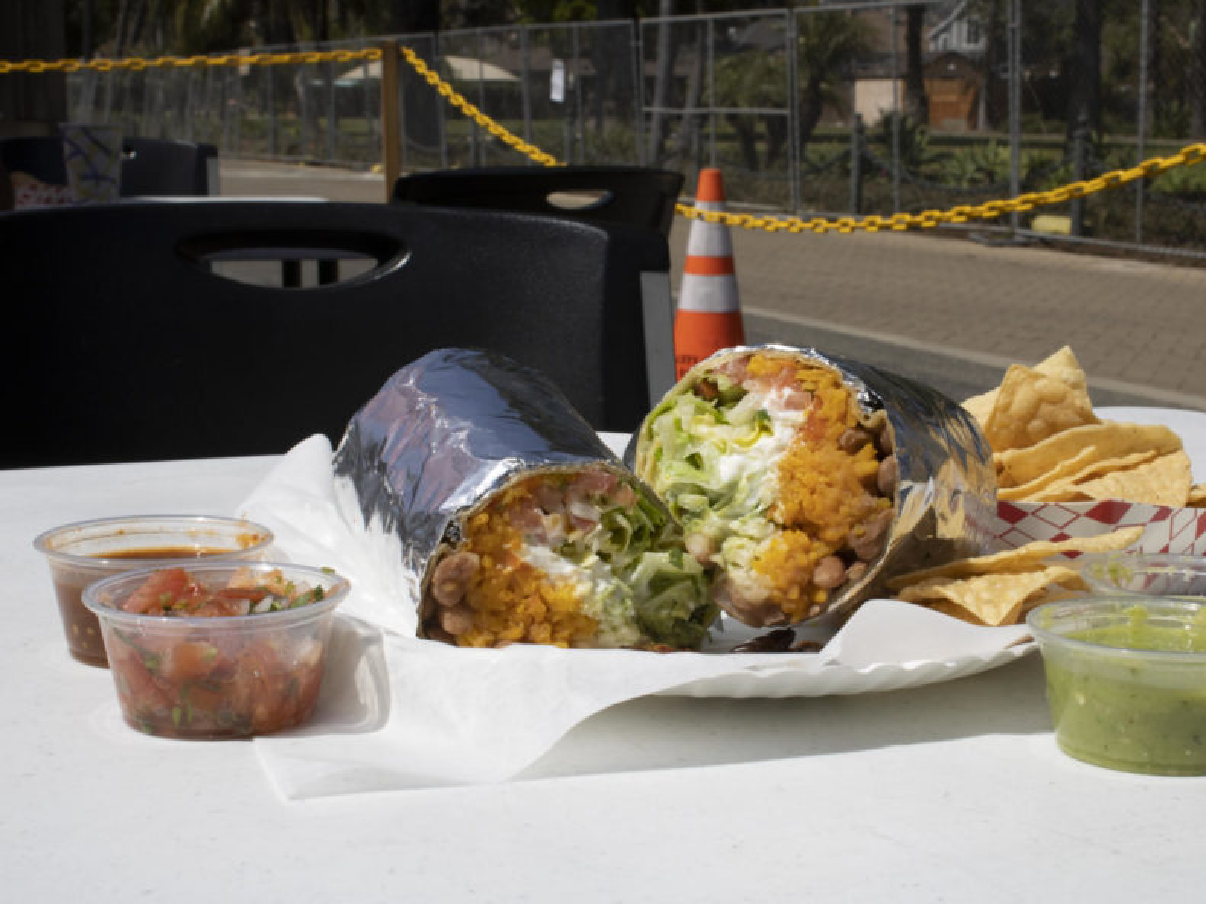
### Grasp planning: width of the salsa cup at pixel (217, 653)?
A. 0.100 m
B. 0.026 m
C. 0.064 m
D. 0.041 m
C

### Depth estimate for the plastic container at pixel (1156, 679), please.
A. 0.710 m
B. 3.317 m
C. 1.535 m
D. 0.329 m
A

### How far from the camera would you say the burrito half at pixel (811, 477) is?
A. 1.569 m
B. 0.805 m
B

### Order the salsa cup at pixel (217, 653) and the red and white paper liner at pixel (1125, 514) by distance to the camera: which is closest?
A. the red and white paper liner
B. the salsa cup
B

